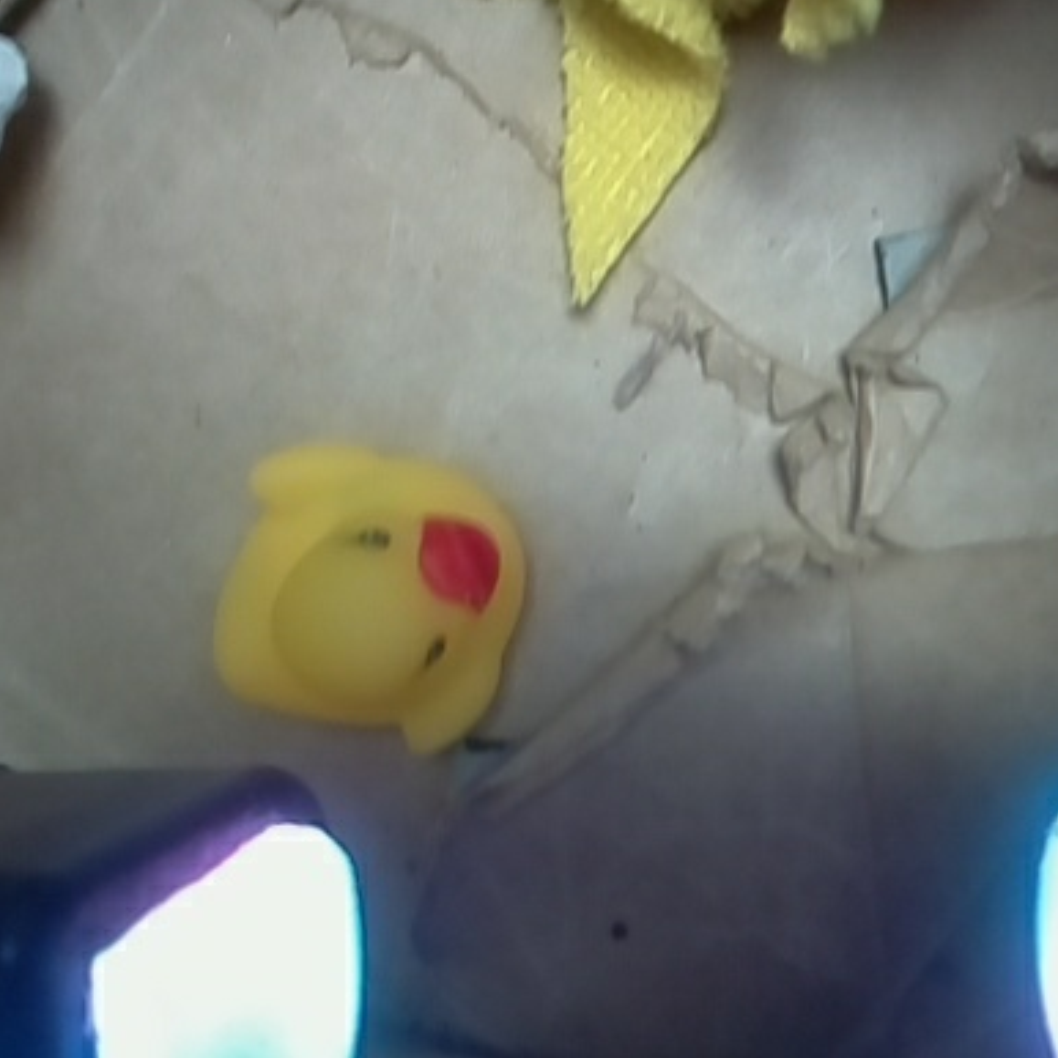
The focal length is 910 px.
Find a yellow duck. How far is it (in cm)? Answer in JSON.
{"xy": [376, 585], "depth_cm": 8.6}
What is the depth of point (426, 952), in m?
0.111
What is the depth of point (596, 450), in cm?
11.0
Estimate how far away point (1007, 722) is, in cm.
11.1
